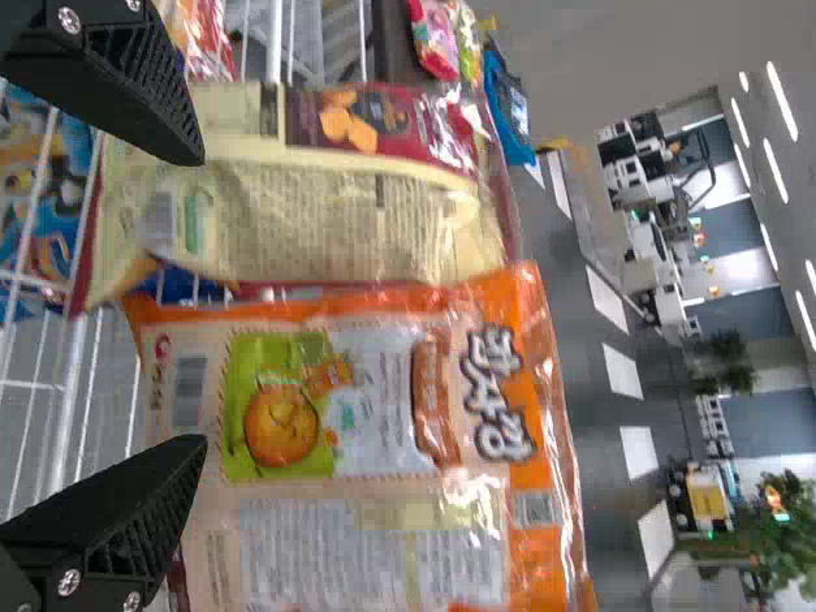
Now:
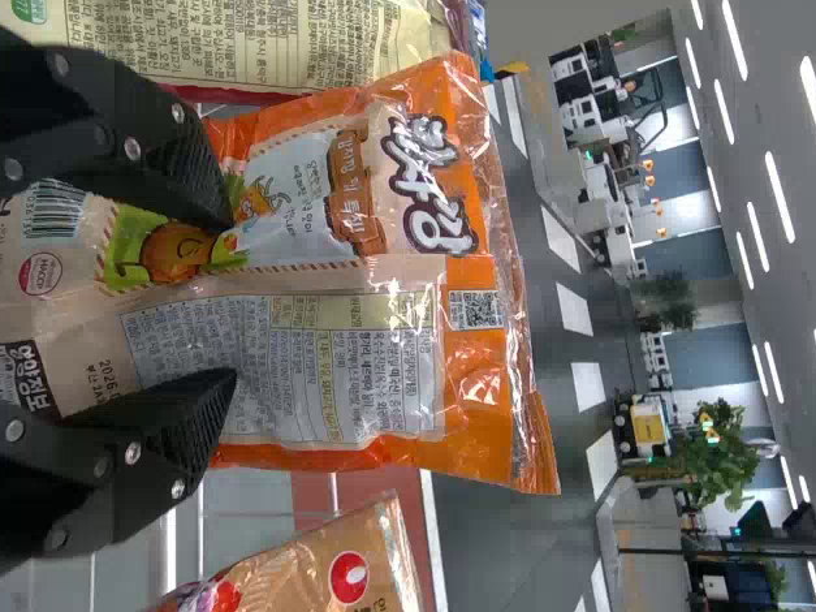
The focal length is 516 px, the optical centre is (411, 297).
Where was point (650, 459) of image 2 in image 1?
[710, 534]
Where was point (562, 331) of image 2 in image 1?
[610, 394]
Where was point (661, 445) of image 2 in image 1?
[722, 520]
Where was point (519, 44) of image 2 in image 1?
[561, 122]
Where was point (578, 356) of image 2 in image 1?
[627, 420]
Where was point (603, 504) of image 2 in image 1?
[659, 583]
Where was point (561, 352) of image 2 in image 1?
[609, 415]
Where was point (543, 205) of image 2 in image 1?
[588, 265]
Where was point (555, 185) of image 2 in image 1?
[600, 246]
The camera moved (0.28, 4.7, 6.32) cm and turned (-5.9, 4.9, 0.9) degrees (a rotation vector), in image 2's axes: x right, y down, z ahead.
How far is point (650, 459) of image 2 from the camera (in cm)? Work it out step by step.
Same point in image 1: (710, 534)
Lens distortion: small
With the camera's turn undone = (710, 534) rotated by (5.9, -4.9, -0.9) degrees = (647, 460)
Disparity in x = 647 − 650 = -3 px, too small to triangulate
Estimated depth ≈ 669.6 cm
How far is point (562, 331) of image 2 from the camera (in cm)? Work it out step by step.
Same point in image 1: (610, 394)
Lens distortion: small
With the camera's turn undone = (610, 394) rotated by (5.9, -4.9, -0.9) degrees = (560, 335)
Disparity in y = 335 − 331 = 4 px, too small to triangulate
Estimated depth ≈ 543.5 cm
